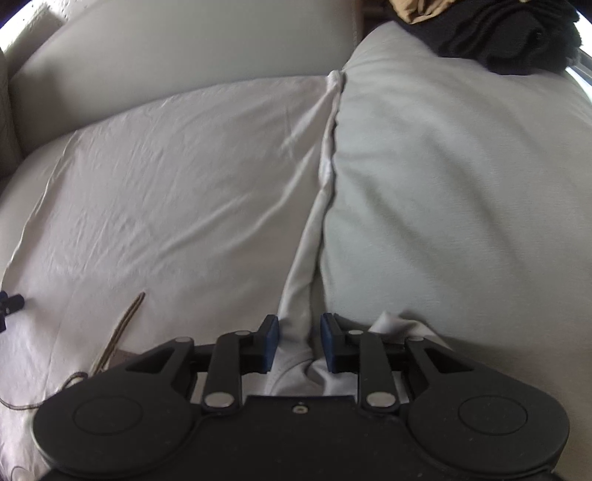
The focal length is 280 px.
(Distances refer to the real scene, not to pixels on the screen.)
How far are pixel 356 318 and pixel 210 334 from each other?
0.296 ft

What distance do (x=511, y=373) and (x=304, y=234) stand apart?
0.501 feet

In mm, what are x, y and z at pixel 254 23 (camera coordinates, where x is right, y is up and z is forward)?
(-65, 316, 267)

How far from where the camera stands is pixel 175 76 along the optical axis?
1.060 feet

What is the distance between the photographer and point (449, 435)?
4.1 cm

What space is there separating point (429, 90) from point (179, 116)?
0.916 feet

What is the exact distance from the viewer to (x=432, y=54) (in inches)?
7.49

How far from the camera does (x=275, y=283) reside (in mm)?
180

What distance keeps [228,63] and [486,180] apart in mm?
360

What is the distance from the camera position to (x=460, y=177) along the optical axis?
5.30 inches

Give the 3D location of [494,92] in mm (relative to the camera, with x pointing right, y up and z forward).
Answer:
(147, 125, 142)

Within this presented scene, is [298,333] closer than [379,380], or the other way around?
[379,380]

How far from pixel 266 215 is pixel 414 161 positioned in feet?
0.373

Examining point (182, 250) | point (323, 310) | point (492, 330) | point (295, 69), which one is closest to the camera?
point (492, 330)

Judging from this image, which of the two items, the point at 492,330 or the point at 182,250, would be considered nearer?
the point at 492,330

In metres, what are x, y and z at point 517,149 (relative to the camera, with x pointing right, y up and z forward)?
(0.132, 0.066, 0.120)

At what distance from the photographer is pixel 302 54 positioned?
29.2 cm

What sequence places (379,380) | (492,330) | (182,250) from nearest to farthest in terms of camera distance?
(379,380) < (492,330) < (182,250)

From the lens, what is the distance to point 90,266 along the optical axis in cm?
19.8

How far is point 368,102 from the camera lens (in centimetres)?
21.3

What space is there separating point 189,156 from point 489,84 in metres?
0.281

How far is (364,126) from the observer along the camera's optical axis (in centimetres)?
20.5

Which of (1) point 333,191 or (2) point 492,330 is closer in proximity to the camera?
(2) point 492,330
